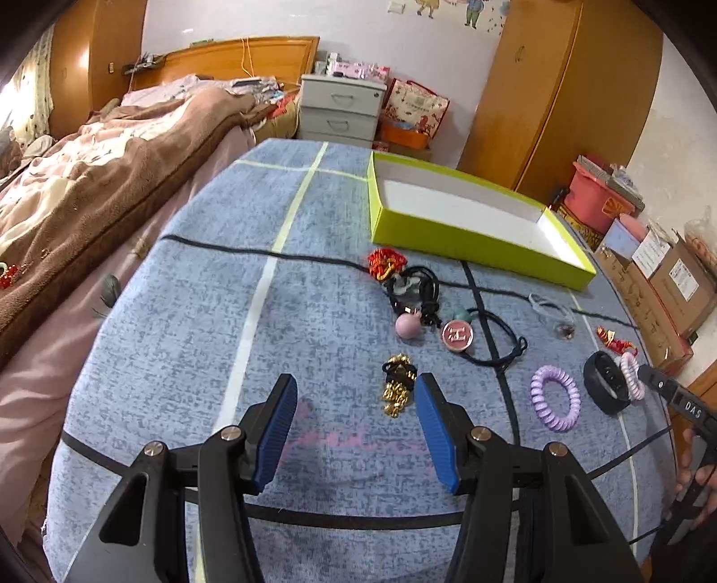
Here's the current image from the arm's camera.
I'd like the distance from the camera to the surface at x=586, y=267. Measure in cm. Around 24.6 centimeters.
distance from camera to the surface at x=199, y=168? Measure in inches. It's roughly 19.0 inches from the lens.
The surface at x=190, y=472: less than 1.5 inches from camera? No.
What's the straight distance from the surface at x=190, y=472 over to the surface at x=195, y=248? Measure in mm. Close to 162 millimeters.
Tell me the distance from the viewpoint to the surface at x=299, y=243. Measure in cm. Close to 20.1 centimeters.
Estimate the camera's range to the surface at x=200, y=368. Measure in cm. It's 12.4 centimeters away.
